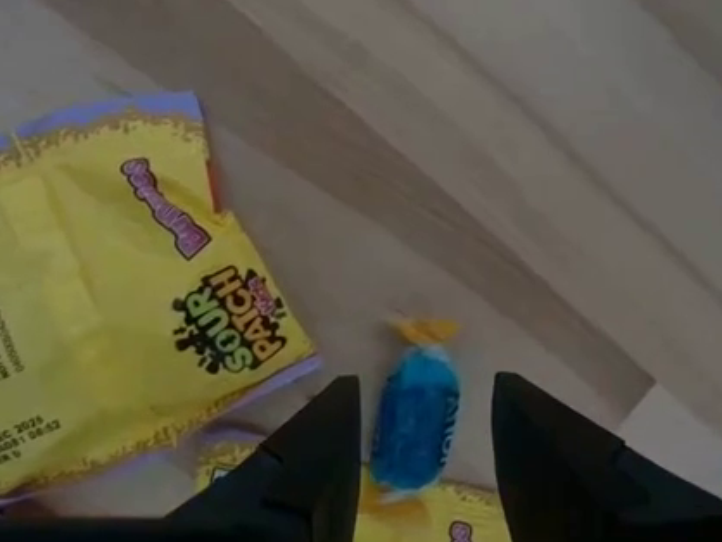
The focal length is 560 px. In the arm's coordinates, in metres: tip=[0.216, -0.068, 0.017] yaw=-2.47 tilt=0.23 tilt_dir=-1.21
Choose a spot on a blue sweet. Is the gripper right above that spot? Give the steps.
Blue sweet: at (415, 415)
Where the gripper would land: (397, 361)
Offset right in the picture ≈ 0.003 m
Offset up in the picture ≈ -0.012 m
Picture right, in the arm's axes = (cos(yaw), sin(yaw)) = (cos(-2.47), sin(-2.47)) = (-0.783, -0.622)
Picture up, in the arm's axes = (-sin(yaw), cos(yaw)) = (0.622, -0.783)
Move = offset right · picture right + offset up · picture up = 0.003 · (-0.783, -0.622) + (-0.012) · (0.622, -0.783) = (-0.010, 0.008) m
Target = tip + move = (0.216, -0.068) + (-0.010, 0.008) = (0.206, -0.060) m
Length of the move = √((-0.010)² + 0.008²) = 0.013 m
Lined up (within 0.02 m)? 0.013 < 0.02, so yes
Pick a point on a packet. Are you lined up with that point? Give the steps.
Packet: at (45, 287)
Where the gripper would land: (397, 361)
Offset right in the picture ≈ -0.075 m
Offset up in the picture ≈ 0.020 m
Picture right, in the arm's axes = (cos(yaw), sin(yaw)) = (cos(-2.47), sin(-2.47)) = (-0.783, -0.622)
Picture up, in the arm's axes = (-sin(yaw), cos(yaw)) = (0.622, -0.783)
Move = offset right · picture right + offset up · picture up = -0.075 · (-0.783, -0.622) + 0.020 · (0.622, -0.783) = (0.071, 0.031) m
Target = tip + move = (0.216, -0.068) + (0.071, 0.031) = (0.287, -0.037) m
Length of the move = √(0.071² + 0.031²) = 0.077 m
Lined up (within 0.02 m)? 0.077 ≥ 0.02, so no
